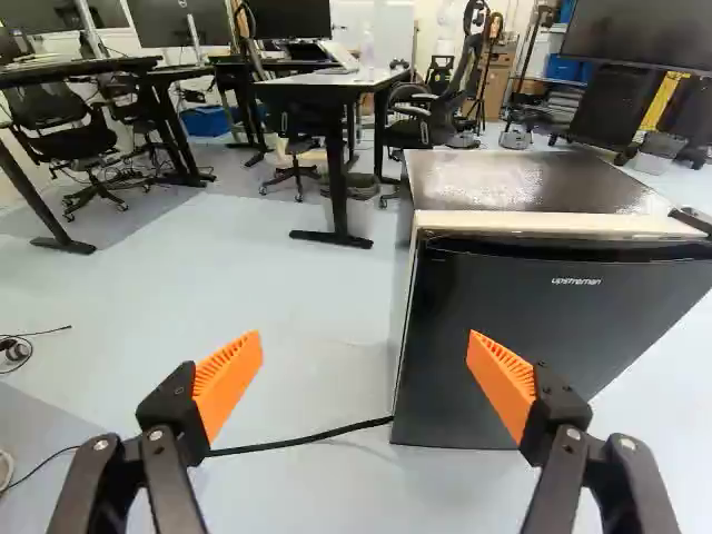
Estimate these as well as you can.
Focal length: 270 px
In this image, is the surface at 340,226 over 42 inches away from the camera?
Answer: yes
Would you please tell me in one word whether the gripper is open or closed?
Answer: Open
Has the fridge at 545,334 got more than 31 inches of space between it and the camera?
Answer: no
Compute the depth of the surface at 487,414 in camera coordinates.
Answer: 26.9 inches.
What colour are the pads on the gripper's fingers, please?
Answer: Bright orange
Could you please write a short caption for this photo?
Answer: A robot gripper faces a small black fridge in a room with desks and office chairs.
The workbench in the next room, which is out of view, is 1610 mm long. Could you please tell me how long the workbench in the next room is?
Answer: The workbench in the next room is 1610 mm long.
